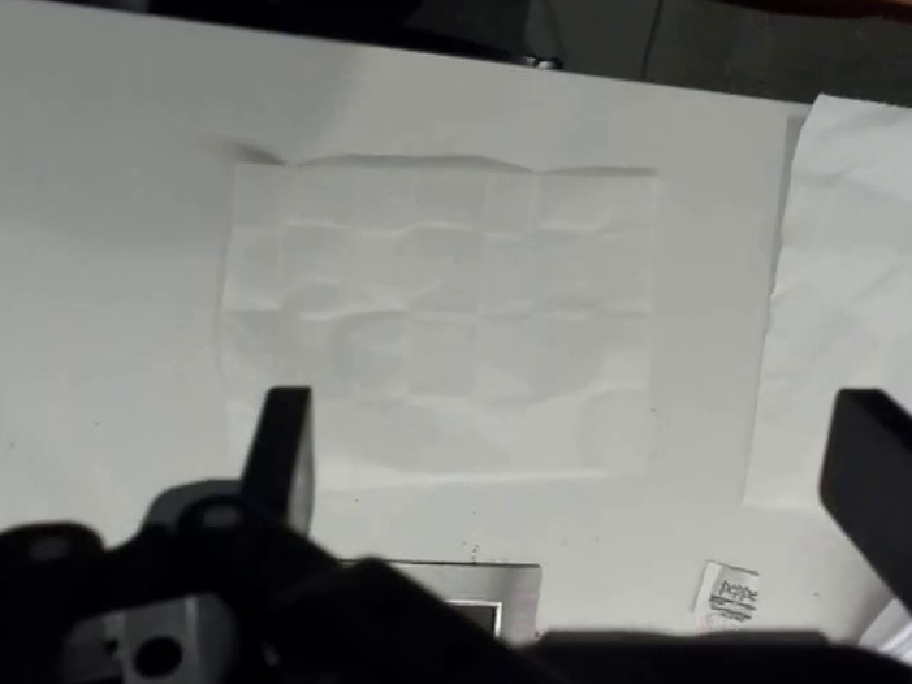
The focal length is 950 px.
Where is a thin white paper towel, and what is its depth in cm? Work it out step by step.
Location: (441, 281)
Endpoints: (220, 320), (650, 330)
Span in the image = √((650 - 220)² + (330 - 320)²) = 430 px
Real span ≈ 17.6 cm
Distance = focal length · real span / span in the image = 950 · 17.6 / 430 = 38.9 cm
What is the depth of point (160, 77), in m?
0.356
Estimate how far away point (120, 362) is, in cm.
36.2
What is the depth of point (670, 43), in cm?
131.7
